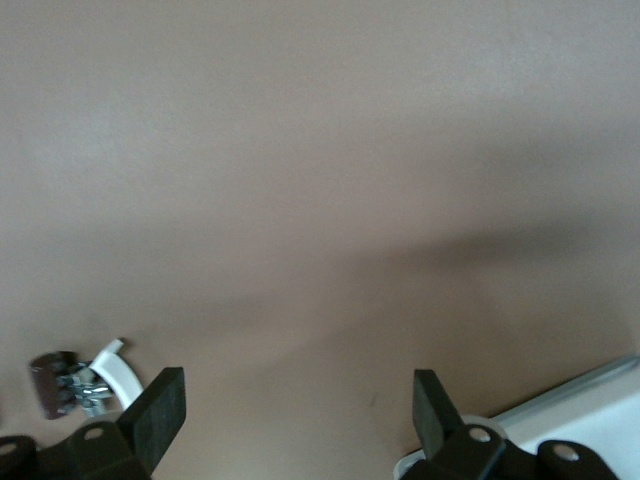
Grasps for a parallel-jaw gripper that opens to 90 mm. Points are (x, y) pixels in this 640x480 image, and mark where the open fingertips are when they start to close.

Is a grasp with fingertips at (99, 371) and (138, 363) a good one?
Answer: Yes

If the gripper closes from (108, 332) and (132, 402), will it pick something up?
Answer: Yes

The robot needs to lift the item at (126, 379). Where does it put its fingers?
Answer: [[92, 373], [147, 362]]

